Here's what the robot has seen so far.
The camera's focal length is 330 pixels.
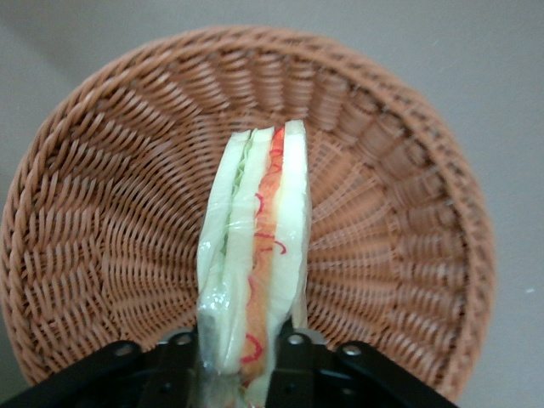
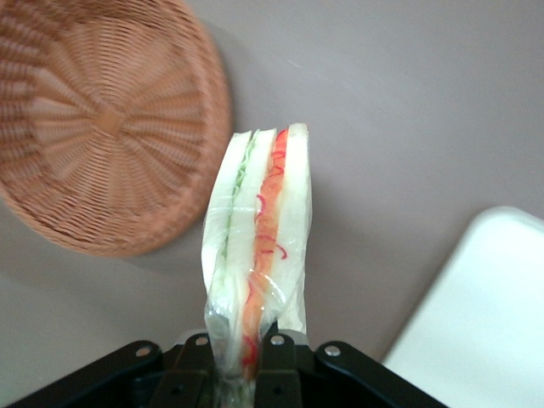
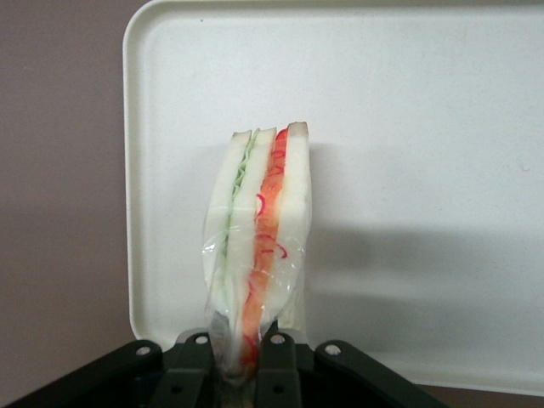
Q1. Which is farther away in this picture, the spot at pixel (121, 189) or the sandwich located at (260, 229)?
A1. the spot at pixel (121, 189)

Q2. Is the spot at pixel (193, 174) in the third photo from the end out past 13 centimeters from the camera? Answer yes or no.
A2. yes

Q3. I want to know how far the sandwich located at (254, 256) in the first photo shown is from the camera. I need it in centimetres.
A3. The camera is 14.3 centimeters from the sandwich located at (254, 256) in the first photo shown.

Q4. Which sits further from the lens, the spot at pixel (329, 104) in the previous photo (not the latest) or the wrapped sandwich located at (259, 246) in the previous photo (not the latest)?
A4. The spot at pixel (329, 104) in the previous photo (not the latest) is the farther one.

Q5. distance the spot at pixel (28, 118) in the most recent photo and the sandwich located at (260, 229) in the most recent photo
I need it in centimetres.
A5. I get 23.1 centimeters.

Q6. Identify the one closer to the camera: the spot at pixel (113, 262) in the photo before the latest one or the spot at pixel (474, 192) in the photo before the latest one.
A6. I'd say the spot at pixel (474, 192) in the photo before the latest one.

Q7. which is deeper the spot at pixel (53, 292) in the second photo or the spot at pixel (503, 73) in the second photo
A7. It would be the spot at pixel (53, 292) in the second photo.

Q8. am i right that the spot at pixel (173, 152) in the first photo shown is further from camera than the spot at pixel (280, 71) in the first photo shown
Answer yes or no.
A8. yes

